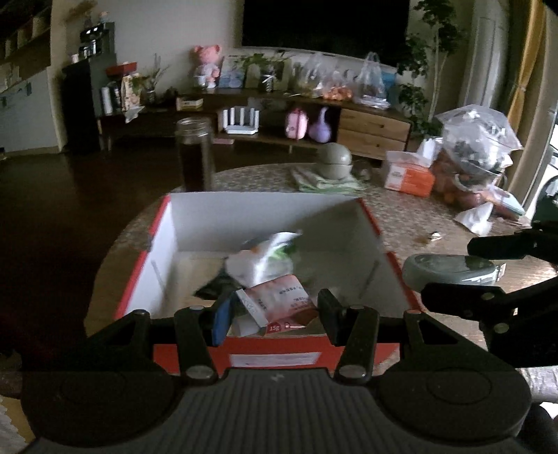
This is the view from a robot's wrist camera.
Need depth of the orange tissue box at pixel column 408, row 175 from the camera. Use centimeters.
58.4 cm.
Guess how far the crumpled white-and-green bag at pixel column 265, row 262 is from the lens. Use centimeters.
29.1 cm.
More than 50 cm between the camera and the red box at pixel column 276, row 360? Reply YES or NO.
NO.
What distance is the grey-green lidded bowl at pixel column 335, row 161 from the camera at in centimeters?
57.4 cm.
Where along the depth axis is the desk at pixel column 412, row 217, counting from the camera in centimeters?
53.4 cm.
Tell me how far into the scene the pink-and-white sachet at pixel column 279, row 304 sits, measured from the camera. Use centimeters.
13.6 cm.
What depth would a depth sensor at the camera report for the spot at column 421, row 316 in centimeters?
8.6 cm.
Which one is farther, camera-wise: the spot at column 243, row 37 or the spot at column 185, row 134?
The spot at column 243, row 37.
